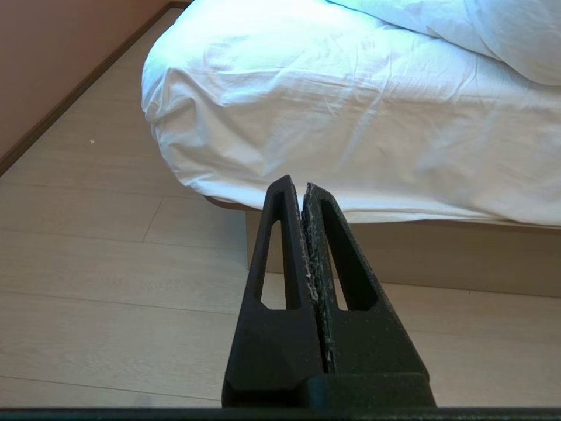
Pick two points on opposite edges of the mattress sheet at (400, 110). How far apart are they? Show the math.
Actual size: about 31.7 cm
Endpoints: (384, 221), (412, 32)
Size in pixels = sqrt((412 - 384)^2 + (221 - 32)^2) = 191 px
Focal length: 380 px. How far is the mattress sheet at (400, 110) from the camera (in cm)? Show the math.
Distance = focal length * actual size / size in pixels = 380 * 31.7 / 191 = 63.1 cm
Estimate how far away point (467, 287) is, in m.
0.915
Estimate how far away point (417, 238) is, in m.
0.804
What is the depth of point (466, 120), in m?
0.574
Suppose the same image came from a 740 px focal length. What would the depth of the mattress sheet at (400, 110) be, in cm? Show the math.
Distance = focal length * actual size / size in pixels = 740 * 31.7 / 191 = 122.8 cm
